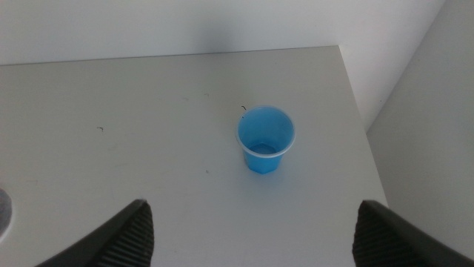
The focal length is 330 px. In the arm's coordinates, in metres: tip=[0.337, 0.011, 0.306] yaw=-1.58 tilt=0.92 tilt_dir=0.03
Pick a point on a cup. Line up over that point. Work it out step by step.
Cup: at (265, 137)
Where the gripper would land: below the image
Error right in the image: about 0.018 m
Error up in the image: about 0.207 m
Image right, in the arm's axes = (cos(yaw), sin(yaw)) = (cos(-1.58), sin(-1.58)) = (-0.009, -1.000)
Image up, in the arm's axes = (-sin(yaw), cos(yaw)) = (1.000, -0.009)
Move = error right * image right + error up * image up = 0.018 * (-0.009, -1.000) + 0.207 * (1.000, -0.009) = (0.207, -0.020) m
Goal = tip + move = (0.337, 0.011) + (0.207, -0.020) = (0.544, -0.009) m
Length of the move = sqrt(0.207^2 + (-0.020)^2) = 0.208 m
Lined up before the move (within 0.02 m)? 0.208 >= 0.02, so no
